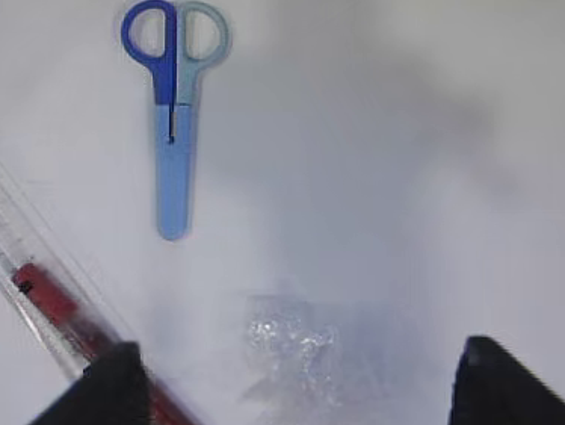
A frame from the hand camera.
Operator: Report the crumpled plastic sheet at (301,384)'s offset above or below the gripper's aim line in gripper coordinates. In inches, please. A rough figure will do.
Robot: 6in down
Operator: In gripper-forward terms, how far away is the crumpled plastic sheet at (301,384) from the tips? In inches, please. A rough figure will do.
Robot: about 8in
